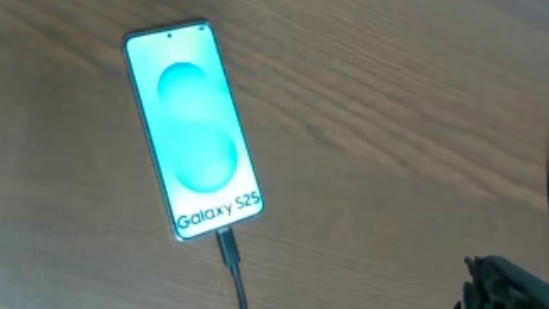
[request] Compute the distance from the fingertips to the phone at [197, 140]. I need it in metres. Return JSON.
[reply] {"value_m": 0.293}
